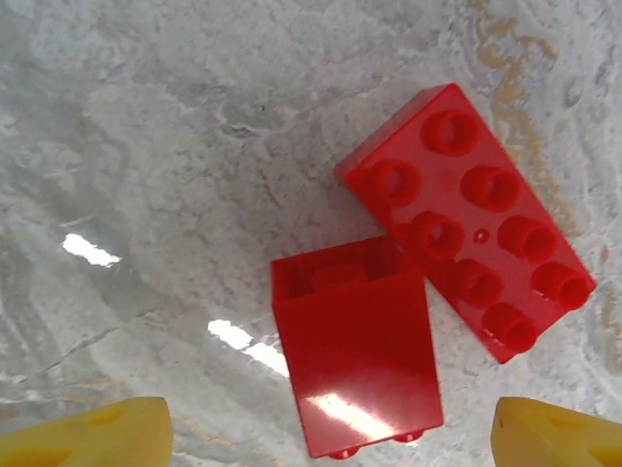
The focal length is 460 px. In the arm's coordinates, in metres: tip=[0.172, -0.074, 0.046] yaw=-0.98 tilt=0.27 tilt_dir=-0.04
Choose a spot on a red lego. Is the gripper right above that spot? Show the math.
Red lego: at (432, 173)
Spot straight below the gripper: (327, 409)
Gap right in the image ≈ 0.024 m
Gap up in the image ≈ 0.049 m
Image right, in the arm's axes = (cos(yaw), sin(yaw)) = (cos(-0.98), sin(-0.98)) = (0.557, -0.830)
Image up, in the arm's axes = (-sin(yaw), cos(yaw)) = (0.830, 0.557)
Move = gap right * image right + gap up * image up = 0.024 * (0.557, -0.830) + 0.049 * (0.830, 0.557) = (0.054, 0.007) m
Goal = tip + move = (0.172, -0.074) + (0.054, 0.007) = (0.226, -0.067) m
Distance to move = sqrt(0.054^2 + 0.007^2) = 0.054 m
Lined up (within 0.02 m)? 0.054 >= 0.02, so no
